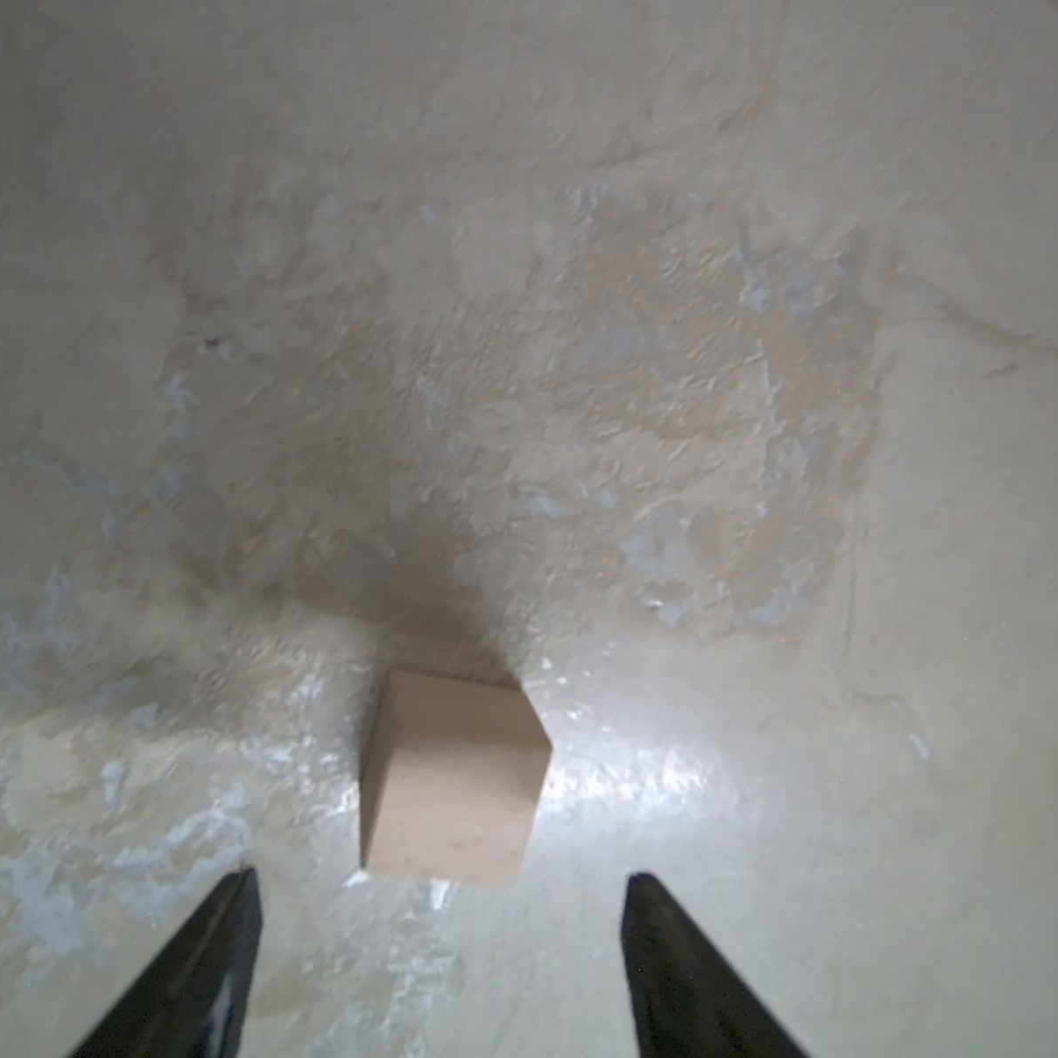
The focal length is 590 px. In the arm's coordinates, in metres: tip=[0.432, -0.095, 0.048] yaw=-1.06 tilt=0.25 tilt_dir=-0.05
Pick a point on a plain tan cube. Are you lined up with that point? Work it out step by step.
Plain tan cube: pixel (460, 747)
Where the gripper would land: (427, 799)
Offset right in the image ≈ 0.006 m
Offset up in the image ≈ 0.009 m
Image right, in the arm's axes = (cos(yaw), sin(yaw)) = (cos(-1.06), sin(-1.06)) = (0.489, -0.872)
Image up, in the arm's axes = (-sin(yaw), cos(yaw)) = (0.872, 0.489)
Move = offset right * image right + offset up * image up = 0.006 * (0.489, -0.872) + 0.009 * (0.872, 0.489) = (0.011, -0.001) m
Goal = tip + move = (0.432, -0.095) + (0.011, -0.001) = (0.443, -0.096) m
Length of the move = sqrt(0.011^2 + (-0.001)^2) = 0.011 m
Lined up (within 0.02 m)? 0.011 < 0.02, so yes
